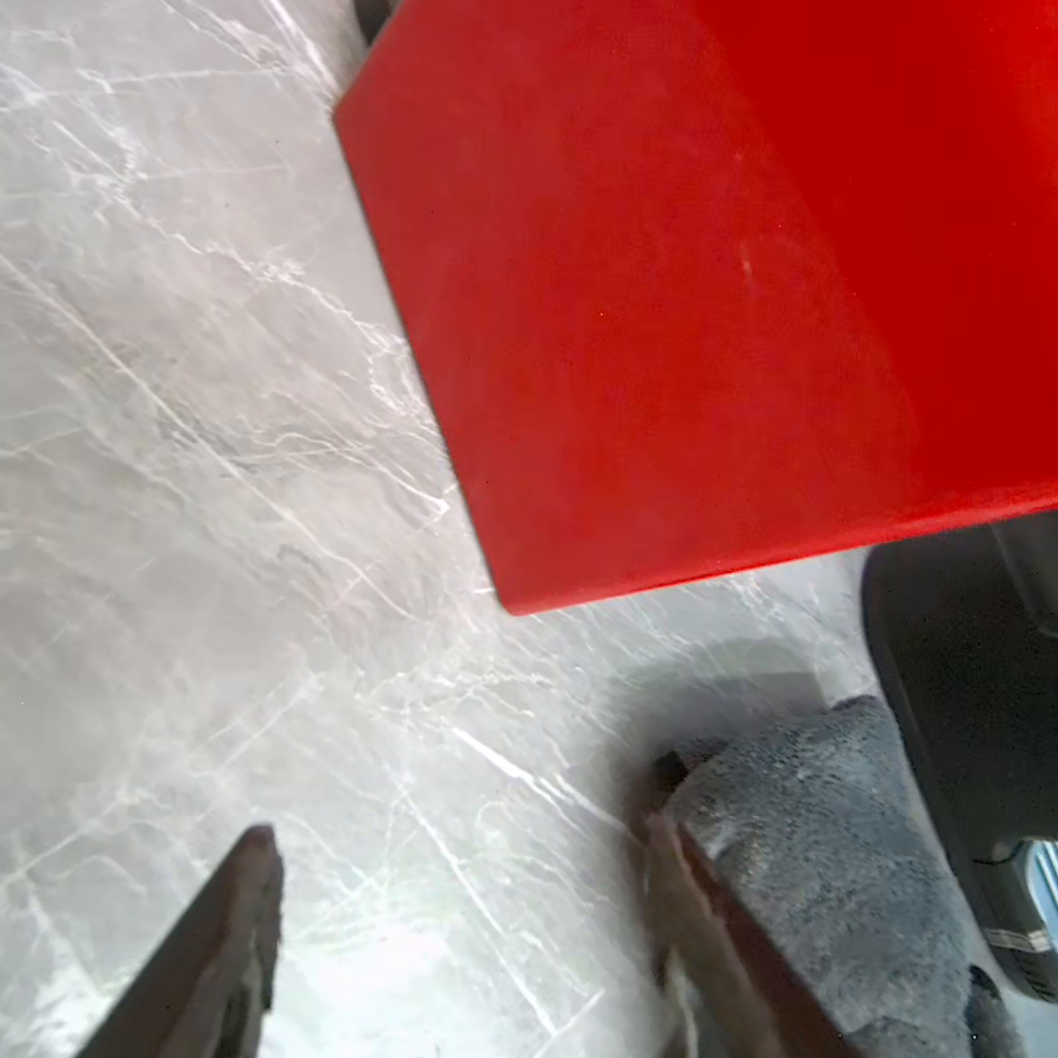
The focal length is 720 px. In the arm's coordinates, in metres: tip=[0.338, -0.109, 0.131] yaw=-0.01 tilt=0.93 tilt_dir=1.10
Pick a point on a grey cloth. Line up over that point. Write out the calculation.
Grey cloth: pixel (796, 805)
Where the gripper would land: (248, 791)
Gap right in the picture ≈ 0.154 m
Gap up in the picture ≈ -0.007 m
Picture right, in the arm's axes = (cos(yaw), sin(yaw)) = (cos(-0.01), sin(-0.01)) = (1.000, -0.010)
Picture up, in the arm's axes = (-sin(yaw), cos(yaw)) = (0.010, 1.000)
Move = gap right × picture right + gap up × picture up = 0.154 × (1.000, -0.010) + (-0.007) × (0.010, 1.000) = (0.154, -0.009) m
Target = tip + move = (0.338, -0.109) + (0.154, -0.009) = (0.492, -0.118) m
Length of the move = √(0.154² + (-0.009)²) = 0.154 m
Lined up already (within 0.02 m)? 0.154 ≥ 0.02, so no
